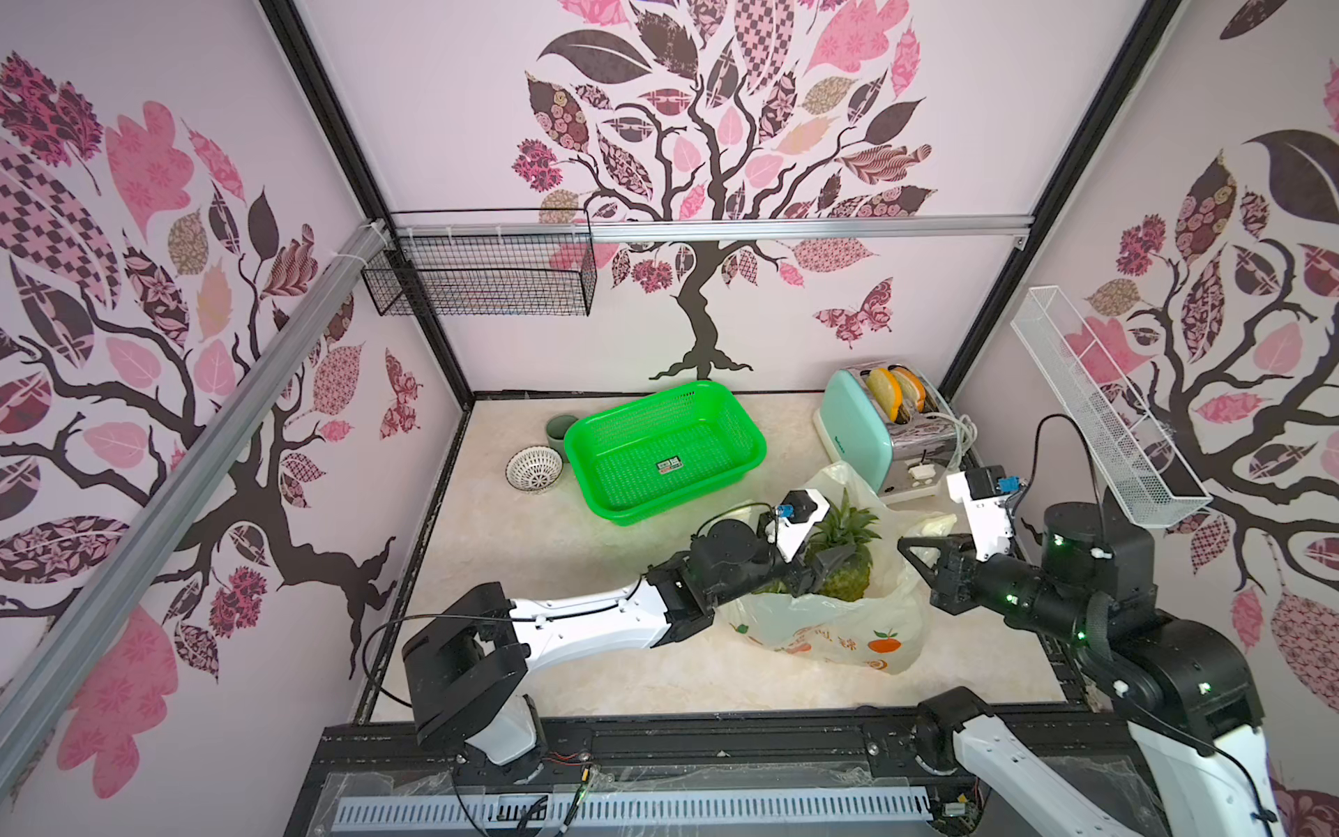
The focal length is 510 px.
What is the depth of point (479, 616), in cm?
44.7
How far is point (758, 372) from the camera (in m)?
1.243
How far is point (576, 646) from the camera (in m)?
0.493
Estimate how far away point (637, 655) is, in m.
0.870
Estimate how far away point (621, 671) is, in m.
0.828
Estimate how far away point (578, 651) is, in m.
0.502
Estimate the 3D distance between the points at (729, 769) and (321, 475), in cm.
76.5
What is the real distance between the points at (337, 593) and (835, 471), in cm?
82.2
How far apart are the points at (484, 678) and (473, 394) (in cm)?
97.5
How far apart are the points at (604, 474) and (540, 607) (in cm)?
61.4
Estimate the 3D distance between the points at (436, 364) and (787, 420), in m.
0.813
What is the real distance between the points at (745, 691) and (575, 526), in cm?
44.6
